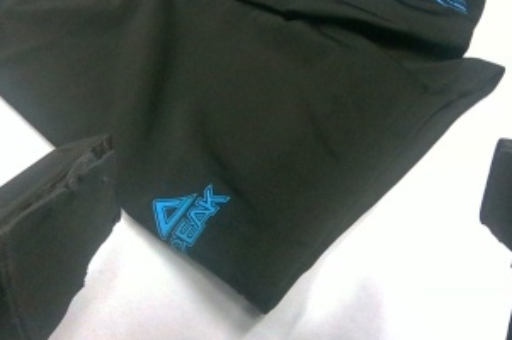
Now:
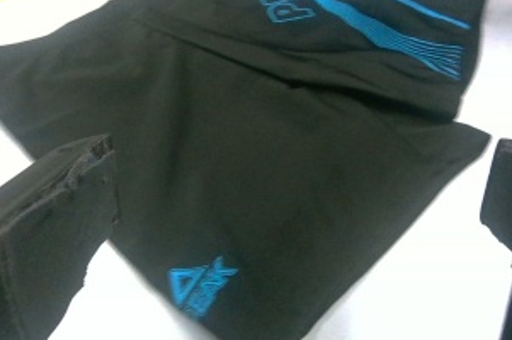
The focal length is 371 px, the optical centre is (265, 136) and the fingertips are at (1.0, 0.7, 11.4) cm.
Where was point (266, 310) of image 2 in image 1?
[265, 240]
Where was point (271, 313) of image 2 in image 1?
[271, 243]
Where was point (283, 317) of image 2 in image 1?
[284, 246]
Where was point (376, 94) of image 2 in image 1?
[380, 25]
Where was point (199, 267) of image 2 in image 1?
[187, 197]
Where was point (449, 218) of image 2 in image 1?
[460, 153]
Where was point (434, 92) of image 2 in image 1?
[442, 24]
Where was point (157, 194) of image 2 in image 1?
[139, 125]
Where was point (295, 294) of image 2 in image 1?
[297, 224]
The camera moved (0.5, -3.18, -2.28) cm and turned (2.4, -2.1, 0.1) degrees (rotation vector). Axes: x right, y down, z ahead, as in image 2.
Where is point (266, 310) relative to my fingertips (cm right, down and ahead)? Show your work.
Match in image 1: (265, 240)
Lens distortion: small
Corrected for the turn = (265, 240) rotated by (-2.4, 2.1, -0.1) degrees = (279, 257)
Parallax in y = 257 − 310 = -53 px
Pixels from centre = 257 − 136 = 121 px
Depth = (focal length × move down − pixels from centre × move ahead) ÷ parallax = (371 × (-3.18) − 121 × (-2.28)) ÷ (-53) = (-1179.78 − (-275.88)) ÷ (-53) = -903.9 ÷ (-53) = 17.1 cm
Right of the camera = (x − centre x) × depth ÷ focal length = (266 − 265) × 17.1 ÷ 371 = 0.0 cm
Down from the camera = (y − centre y) × depth ÷ focal length = (310 − 136) × 17.1 ÷ 371 = 8.0 cm
From the fingertips = (right, down, depth) − fingertips = (0.0, 8.0, 17.1) − (1.0, 0.7, 11.4) = (-1.0, 7.3, 5.7) cm
Is that point where the fingertips would close? no
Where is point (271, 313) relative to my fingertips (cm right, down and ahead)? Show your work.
Match in image 1: (271, 243)
Lens distortion: small
Corrected for the turn = (271, 243) rotated by (-2.4, 2.1, -0.1) degrees = (285, 260)
Parallax in y = 260 − 313 = -53 px
Pixels from centre = 260 − 136 = 124 px
Depth = (focal length × move down − pixels from centre × move ahead) ÷ parallax = (371 × (-3.18) − 124 × (-2.28)) ÷ (-53) = (-1179.78 − (-282.72)) ÷ (-53) = -897.06 ÷ (-53) = 16.9 cm
Right of the camera = (x − centre x) × depth ÷ focal length = (271 − 265) × 16.9 ÷ 371 = 0.3 cm
Down from the camera = (y − centre y) × depth ÷ focal length = (313 − 136) × 16.9 ÷ 371 = 8.1 cm
From the fingertips = (right, down, depth) − fingertips = (0.3, 8.1, 16.9) − (1.0, 0.7, 11.4) = (-0.7, 7.4, 5.5) cm
Is that point where the fingertips would close? no
